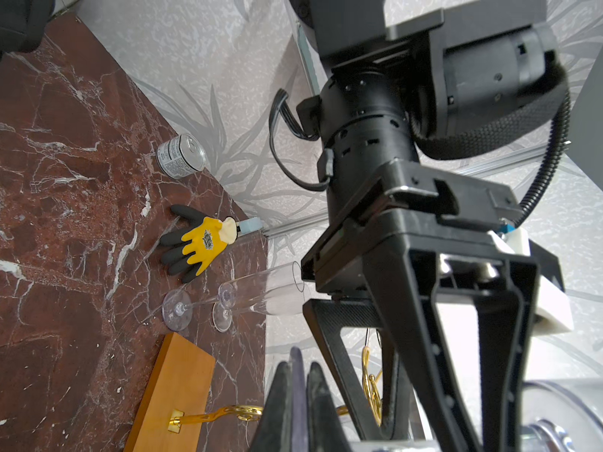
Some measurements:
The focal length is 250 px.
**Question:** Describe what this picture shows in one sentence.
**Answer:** A black robotic arm reaches over a reddish-brown marble surface holding a can, a yellow and black glove, clear stemmed glasses and an orange-brown block with a gold-coloured metal piece attached, with pale leaf-patterned wallpaper behind.

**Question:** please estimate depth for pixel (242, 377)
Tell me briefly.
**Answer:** Judging by eye, pixel (242, 377) is 596 millimetres from the camera.

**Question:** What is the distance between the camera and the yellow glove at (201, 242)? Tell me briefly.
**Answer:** The yellow glove at (201, 242) sits 532 millimetres from the camera.

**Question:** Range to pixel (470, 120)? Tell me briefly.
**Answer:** Measured from the camera, pixel (470, 120) is 147 millimetres away.

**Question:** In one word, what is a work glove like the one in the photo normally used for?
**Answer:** Protection

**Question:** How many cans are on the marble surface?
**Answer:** There is one can.

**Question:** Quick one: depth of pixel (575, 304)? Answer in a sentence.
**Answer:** Seen from the camera, pixel (575, 304) lies at a depth of 568 millimetres.

